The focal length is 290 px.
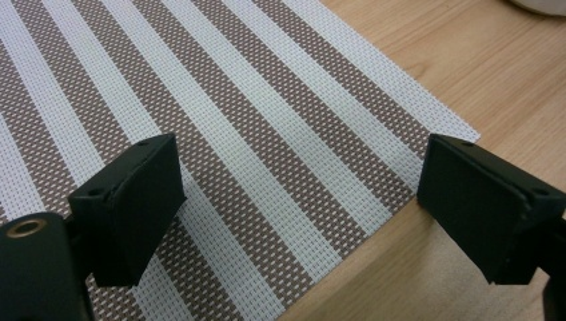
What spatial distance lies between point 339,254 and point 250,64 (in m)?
0.083

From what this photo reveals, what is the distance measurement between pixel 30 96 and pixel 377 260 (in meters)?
0.146

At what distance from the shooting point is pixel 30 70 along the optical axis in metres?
0.122

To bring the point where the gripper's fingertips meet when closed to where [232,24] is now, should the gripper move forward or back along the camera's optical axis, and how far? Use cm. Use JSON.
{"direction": "forward", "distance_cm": 2.4}

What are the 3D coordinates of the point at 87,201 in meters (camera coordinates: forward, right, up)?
(0.057, -0.038, -0.008)

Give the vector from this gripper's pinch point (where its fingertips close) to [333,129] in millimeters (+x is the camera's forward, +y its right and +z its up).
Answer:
(2, 14, 7)

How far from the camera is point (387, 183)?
10.1 centimetres

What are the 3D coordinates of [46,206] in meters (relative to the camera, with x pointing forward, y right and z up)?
(0.098, -0.081, -0.016)

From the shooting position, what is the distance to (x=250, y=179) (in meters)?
0.102

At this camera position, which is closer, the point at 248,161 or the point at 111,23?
the point at 248,161

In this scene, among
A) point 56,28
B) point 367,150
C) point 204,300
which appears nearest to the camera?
point 204,300

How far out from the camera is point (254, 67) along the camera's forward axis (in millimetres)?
122

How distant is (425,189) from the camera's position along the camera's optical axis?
9.0cm

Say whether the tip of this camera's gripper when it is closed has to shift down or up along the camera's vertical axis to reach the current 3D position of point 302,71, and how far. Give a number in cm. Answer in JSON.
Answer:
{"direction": "up", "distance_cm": 3.3}

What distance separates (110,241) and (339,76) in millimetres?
99

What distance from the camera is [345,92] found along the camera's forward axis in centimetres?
11.7

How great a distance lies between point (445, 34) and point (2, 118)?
0.188 metres

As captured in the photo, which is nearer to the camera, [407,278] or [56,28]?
[407,278]

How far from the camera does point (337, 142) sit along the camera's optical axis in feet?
0.353

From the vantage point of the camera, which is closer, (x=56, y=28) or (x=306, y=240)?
(x=306, y=240)

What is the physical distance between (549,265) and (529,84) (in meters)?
0.094

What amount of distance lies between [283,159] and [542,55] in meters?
0.124

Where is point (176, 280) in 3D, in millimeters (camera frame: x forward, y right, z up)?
(88, -33, -37)

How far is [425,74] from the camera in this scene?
12.1 cm

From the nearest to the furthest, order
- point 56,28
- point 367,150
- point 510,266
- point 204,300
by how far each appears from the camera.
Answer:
point 510,266, point 204,300, point 367,150, point 56,28

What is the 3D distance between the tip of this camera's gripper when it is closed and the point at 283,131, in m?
0.008

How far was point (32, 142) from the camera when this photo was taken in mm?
108
